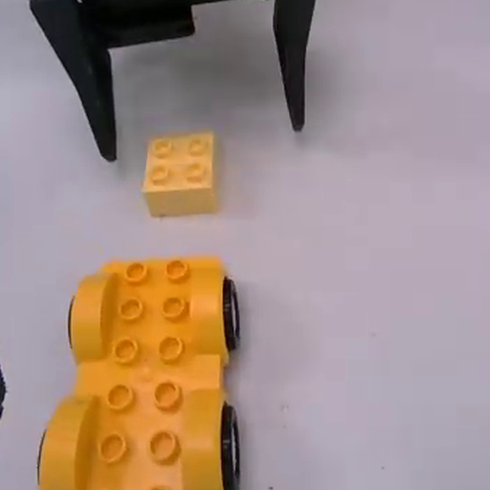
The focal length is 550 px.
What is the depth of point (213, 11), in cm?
37.2
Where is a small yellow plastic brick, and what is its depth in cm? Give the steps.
Position in the image: (180, 171)
Endpoints: (178, 137), (180, 215)
Span in pixels = sqrt((180 - 178)^2 + (215 - 137)^2) = 78 px
True span: about 3.8 cm
Depth = focal length * true span / span in pixels = 550 * 3.8 / 78 = 26.8 cm
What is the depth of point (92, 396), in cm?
18.3
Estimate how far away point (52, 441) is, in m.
0.17
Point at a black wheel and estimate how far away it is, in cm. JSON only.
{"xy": [230, 437], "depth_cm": 16.9}
